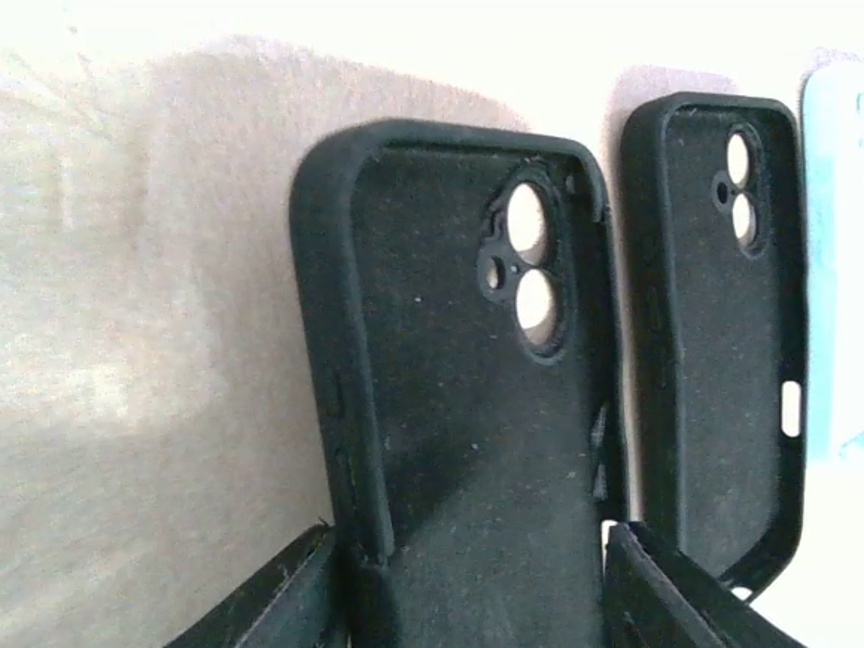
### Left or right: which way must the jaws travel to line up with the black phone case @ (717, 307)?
right

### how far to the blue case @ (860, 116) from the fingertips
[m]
0.234 meters

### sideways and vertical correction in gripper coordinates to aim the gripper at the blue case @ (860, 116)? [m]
right: 0.149 meters, then up: 0.057 meters

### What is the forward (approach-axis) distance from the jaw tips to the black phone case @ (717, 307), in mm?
84 millimeters

